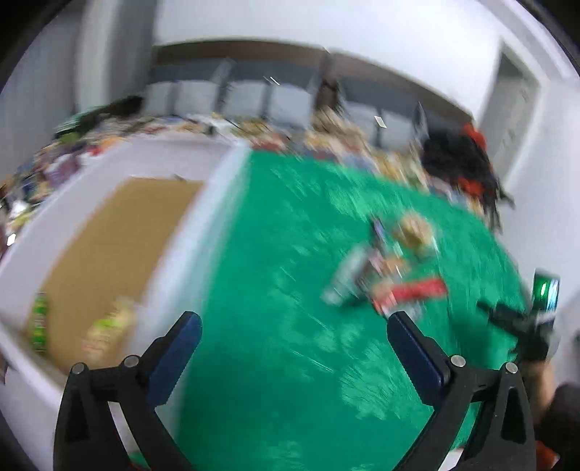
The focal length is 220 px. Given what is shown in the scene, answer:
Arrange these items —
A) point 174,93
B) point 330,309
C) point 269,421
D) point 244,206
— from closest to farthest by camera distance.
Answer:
point 269,421 < point 330,309 < point 244,206 < point 174,93

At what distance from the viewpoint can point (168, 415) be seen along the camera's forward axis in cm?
14.8

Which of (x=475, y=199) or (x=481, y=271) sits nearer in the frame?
(x=481, y=271)

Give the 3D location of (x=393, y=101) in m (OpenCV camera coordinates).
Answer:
(0.638, -0.944, 1.088)

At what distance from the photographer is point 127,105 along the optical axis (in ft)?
3.273

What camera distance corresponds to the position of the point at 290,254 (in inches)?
13.60

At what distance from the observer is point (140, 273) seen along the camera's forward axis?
25.5 centimetres

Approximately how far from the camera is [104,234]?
0.282 metres

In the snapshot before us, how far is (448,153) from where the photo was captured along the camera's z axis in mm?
1025

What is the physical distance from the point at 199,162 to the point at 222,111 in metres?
0.963

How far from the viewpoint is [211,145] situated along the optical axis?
1.269 feet

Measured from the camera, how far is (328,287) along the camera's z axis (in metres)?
0.312

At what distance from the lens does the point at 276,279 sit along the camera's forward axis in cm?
30.7

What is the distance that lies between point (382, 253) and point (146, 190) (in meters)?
0.479

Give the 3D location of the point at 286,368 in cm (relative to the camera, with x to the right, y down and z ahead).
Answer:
(-0.7, 13.0, 22.1)

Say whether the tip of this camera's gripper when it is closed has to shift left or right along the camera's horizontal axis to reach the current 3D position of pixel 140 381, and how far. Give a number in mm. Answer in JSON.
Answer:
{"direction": "left", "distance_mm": 53}

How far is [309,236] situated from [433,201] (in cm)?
53.4

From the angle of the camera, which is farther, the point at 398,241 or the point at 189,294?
the point at 398,241

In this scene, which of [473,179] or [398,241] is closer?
[398,241]

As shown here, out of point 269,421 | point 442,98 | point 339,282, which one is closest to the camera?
point 269,421

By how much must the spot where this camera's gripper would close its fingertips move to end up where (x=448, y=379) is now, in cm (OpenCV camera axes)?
(5.5, 1.1, -7.6)

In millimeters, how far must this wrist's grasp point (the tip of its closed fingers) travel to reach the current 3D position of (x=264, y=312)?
147

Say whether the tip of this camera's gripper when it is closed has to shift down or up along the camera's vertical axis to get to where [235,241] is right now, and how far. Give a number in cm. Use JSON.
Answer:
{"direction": "up", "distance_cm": 4.8}

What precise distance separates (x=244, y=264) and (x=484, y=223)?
92.6 centimetres

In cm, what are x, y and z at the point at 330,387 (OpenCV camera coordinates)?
(4.2, 15.2, 21.2)

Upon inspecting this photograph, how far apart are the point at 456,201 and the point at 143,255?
1.300 m

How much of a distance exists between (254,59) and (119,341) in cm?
154.2
